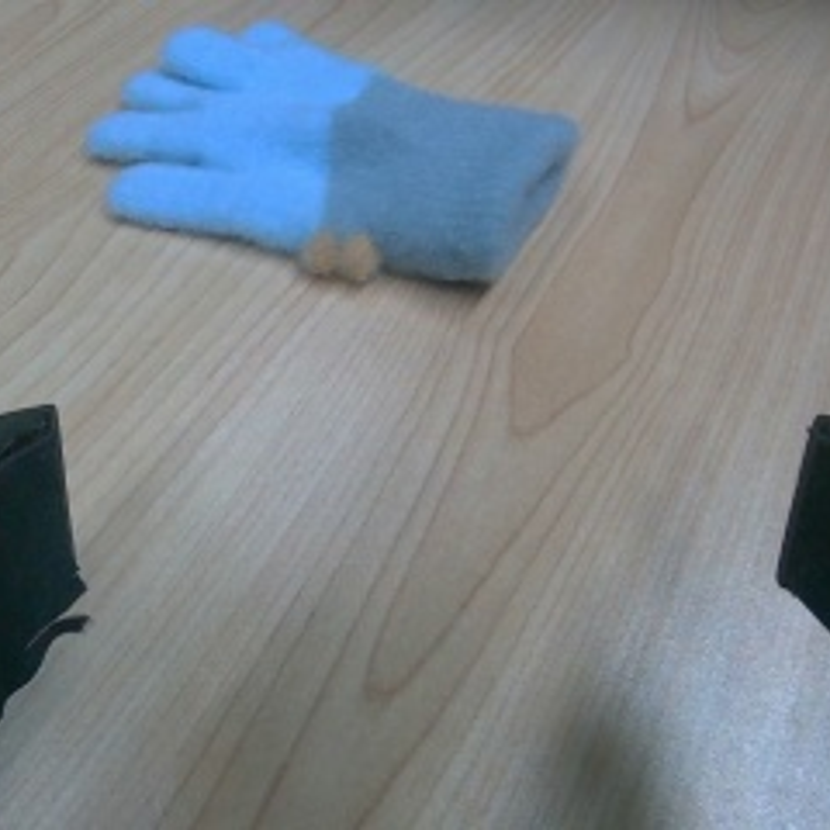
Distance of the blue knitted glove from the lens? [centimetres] Roughly 20 centimetres from the viewpoint.
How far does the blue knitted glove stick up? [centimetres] I'd say 2 centimetres.
